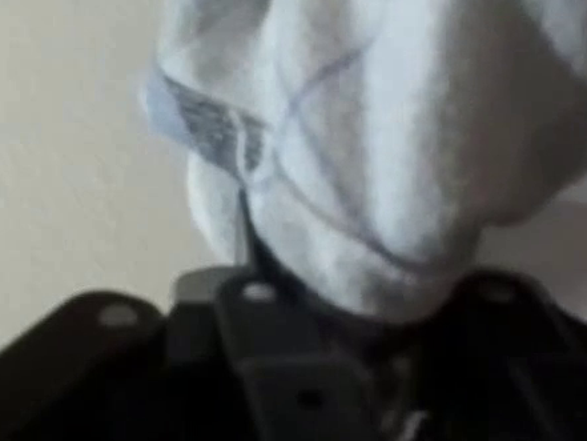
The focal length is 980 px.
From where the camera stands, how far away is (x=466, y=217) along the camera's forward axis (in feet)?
0.43

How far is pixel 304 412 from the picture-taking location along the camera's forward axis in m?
0.10

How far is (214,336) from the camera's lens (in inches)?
4.89

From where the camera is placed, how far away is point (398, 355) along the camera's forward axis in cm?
14.1

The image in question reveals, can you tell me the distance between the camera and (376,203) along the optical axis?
0.433 ft

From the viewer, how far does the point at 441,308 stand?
0.14 meters

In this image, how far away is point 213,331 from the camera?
125mm

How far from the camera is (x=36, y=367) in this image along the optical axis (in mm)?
109

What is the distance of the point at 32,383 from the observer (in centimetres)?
10.6

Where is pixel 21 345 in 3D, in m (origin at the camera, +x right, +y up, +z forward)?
(-0.032, -0.015, 0.113)
